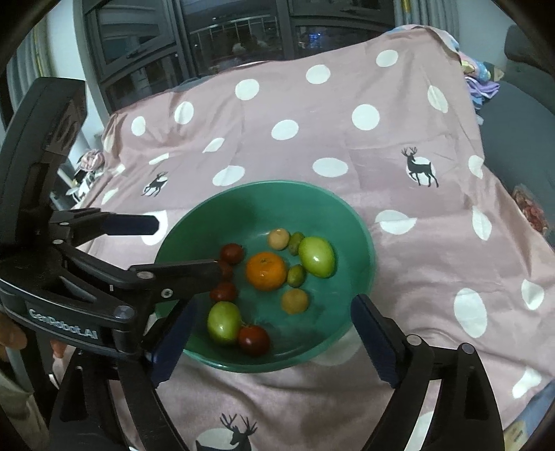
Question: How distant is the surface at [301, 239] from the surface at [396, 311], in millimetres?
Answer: about 144 millimetres

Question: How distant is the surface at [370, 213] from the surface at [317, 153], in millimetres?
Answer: about 197 millimetres

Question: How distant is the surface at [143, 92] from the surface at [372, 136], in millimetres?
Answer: about 1386 millimetres

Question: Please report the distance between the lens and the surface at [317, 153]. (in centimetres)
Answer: about 42.3 centimetres

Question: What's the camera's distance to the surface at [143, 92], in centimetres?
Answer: about 94.3 centimetres

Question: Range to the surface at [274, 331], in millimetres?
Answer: about 203 millimetres

